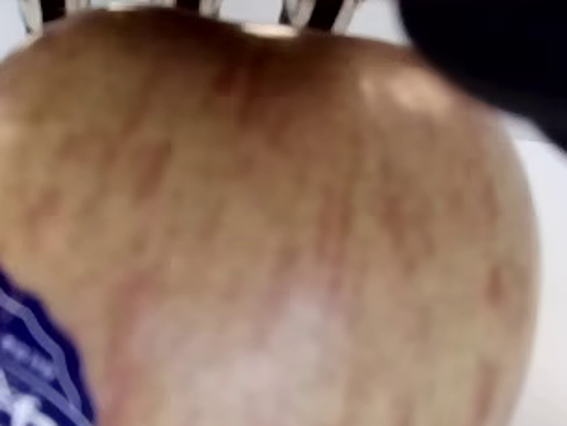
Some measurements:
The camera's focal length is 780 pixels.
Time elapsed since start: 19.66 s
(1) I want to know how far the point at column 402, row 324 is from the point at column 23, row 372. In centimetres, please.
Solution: 3.4 cm
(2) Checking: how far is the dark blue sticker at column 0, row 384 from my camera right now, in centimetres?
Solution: 6.6 cm
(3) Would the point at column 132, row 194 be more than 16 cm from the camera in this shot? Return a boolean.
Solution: false
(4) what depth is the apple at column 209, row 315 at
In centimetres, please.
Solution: 6.5 cm
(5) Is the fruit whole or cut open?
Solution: It looks whole.
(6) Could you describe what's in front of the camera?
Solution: A yellowish apple with reddish streaks fills most of the view, with part of a dark blue sticker showing at the lower left. A dark, blurry shape covers the upper right corner, and some dark and pale objects show along the top edge. The background is pale.
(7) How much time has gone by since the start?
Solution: 19.66 seconds have gone by since the start.
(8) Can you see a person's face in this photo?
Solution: No, there isn't one.
